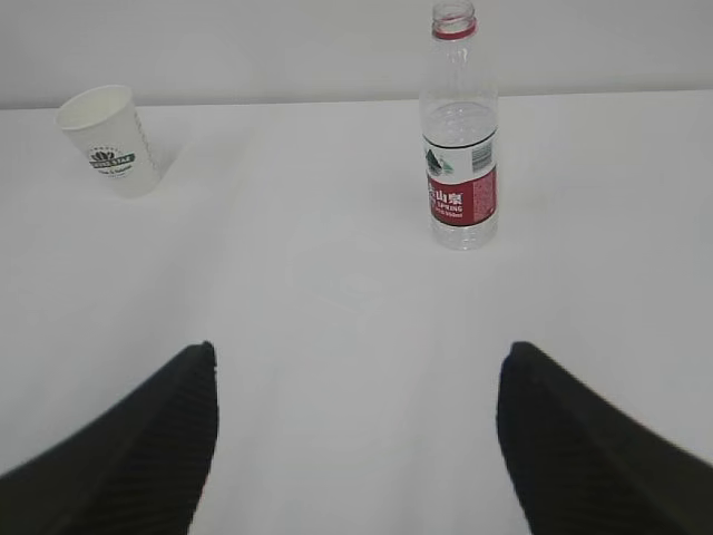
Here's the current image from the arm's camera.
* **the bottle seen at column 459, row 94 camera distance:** 0.416 m
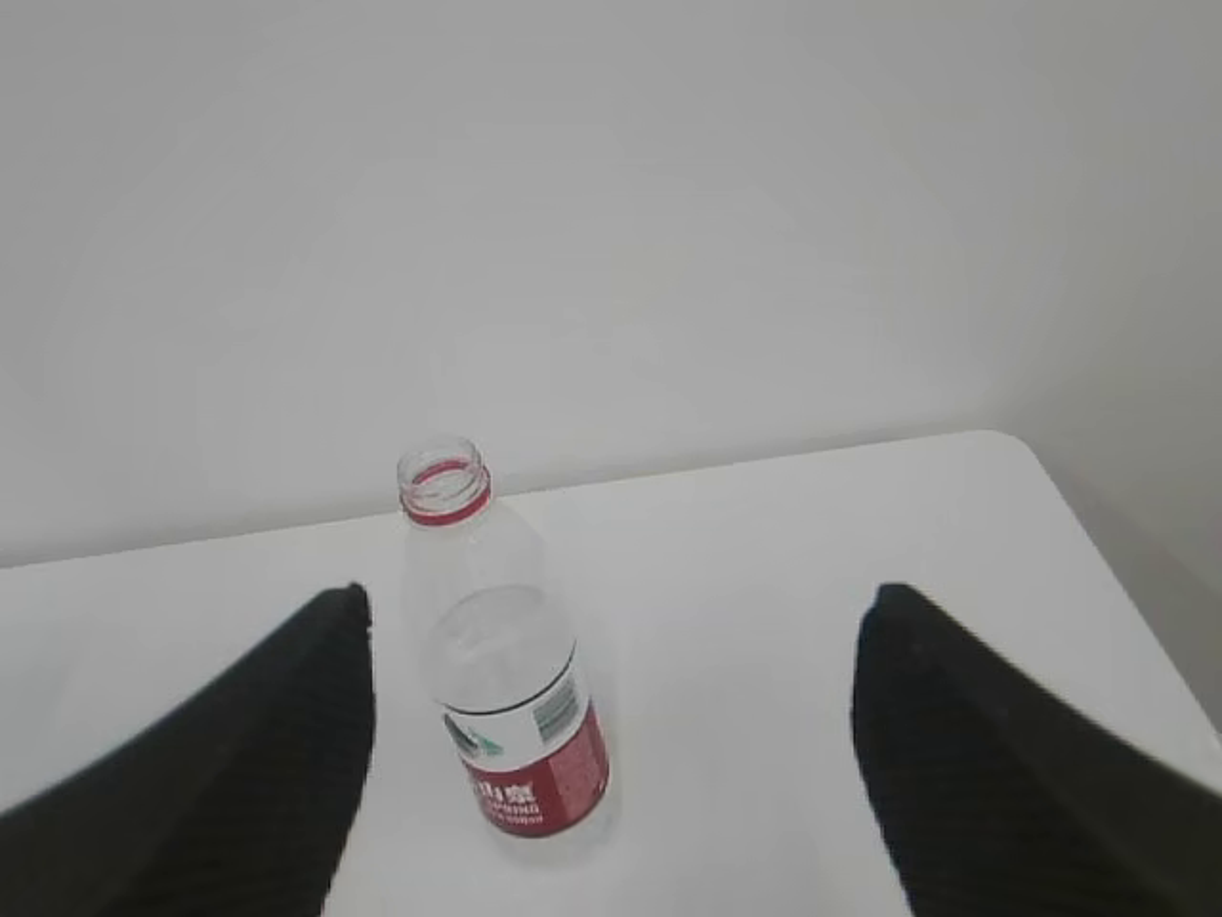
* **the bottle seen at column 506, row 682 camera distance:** 0.351 m
